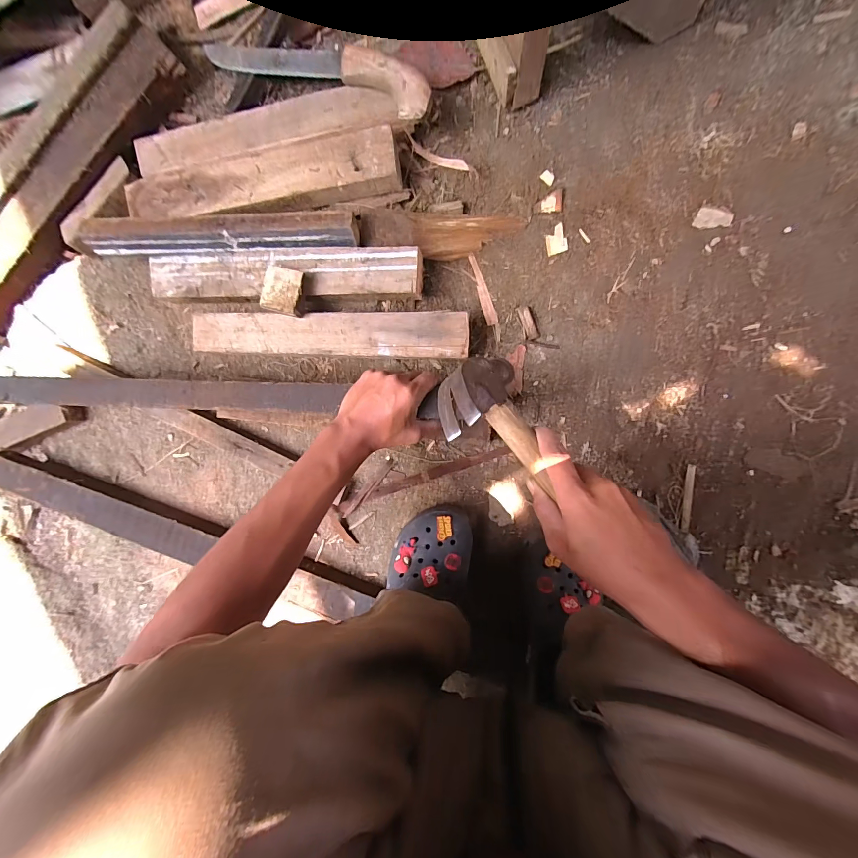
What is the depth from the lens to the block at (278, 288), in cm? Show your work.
Edge pixels: (287, 268), (277, 313)
True span across the view ≈ 6.2 cm
Span in the image = sqrt((287 - 277)^2 + (313 - 268)^2) = 46 px
Focal length ≈ 370 px
Distance from the camera = focal length * true span / span in the image = 370 * 6.2 / 46 = 49.9 cm
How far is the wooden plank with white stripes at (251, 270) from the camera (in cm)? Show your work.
Edge pixels: (149, 275), (423, 271)
True span across the view ≈ 39.2 cm
Span in the image = sqrt((423 - 149)^2 + (275 - 271)^2) = 274 px
Distance from the camera = focal length * true span / span in the image = 370 * 39.2 / 274 = 52.9 cm
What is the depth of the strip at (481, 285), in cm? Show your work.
Edge pixels: (468, 255), (494, 326)
True span across the view ≈ 11.0 cm
Span in the image = sqrt((494 - 468)^2 + (326 - 255)^2) = 76 px
Distance from the camera = focal length * true span / span in the image = 370 * 11.0 / 76 = 53.6 cm
